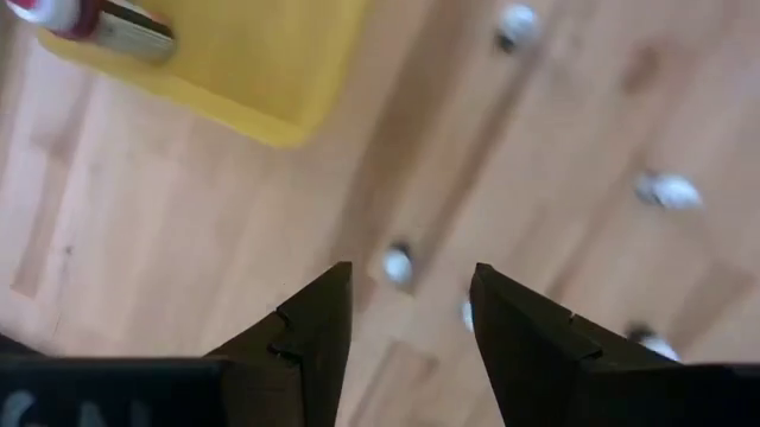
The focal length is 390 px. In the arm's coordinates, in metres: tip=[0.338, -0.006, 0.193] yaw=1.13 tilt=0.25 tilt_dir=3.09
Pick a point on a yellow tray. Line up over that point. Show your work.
Yellow tray: at (254, 70)
Going straight down, the gripper lands at: (421, 212)
Gap right in the image ≈ -0.132 m
Gap up in the image ≈ 0.113 m
Image right, in the arm's axes = (cos(yaw), sin(yaw)) = (cos(1.13), sin(1.13)) = (0.427, 0.904)
Image up, in the arm's axes = (-sin(yaw), cos(yaw)) = (-0.904, 0.427)
Move = gap right * image right + gap up * image up = -0.132 * (0.427, 0.904) + 0.113 * (-0.904, 0.427) = (-0.159, -0.071) m
Goal = tip + move = (0.338, -0.006) + (-0.159, -0.071) = (0.179, -0.077) m
Length of the move = sqrt((-0.159)^2 + (-0.071)^2) = 0.174 m
Lined up already (within 0.02 m)? 0.174 >= 0.02, so no
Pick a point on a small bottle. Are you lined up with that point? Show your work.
Small bottle: at (112, 24)
Going straight down, the gripper lands at: (421, 212)
Gap right in the image ≈ -0.203 m
Gap up in the image ≈ 0.131 m
Image right, in the arm's axes = (cos(yaw), sin(yaw)) = (cos(1.13), sin(1.13)) = (0.427, 0.904)
Image up, in the arm's axes = (-sin(yaw), cos(yaw)) = (-0.904, 0.427)
Move = gap right * image right + gap up * image up = -0.203 * (0.427, 0.904) + 0.131 * (-0.904, 0.427) = (-0.205, -0.128) m
Goal = tip + move = (0.338, -0.006) + (-0.205, -0.128) = (0.133, -0.134) m
Length of the move = sqrt((-0.205)^2 + (-0.128)^2) = 0.242 m
Lined up (within 0.02 m)? 0.242 >= 0.02, so no
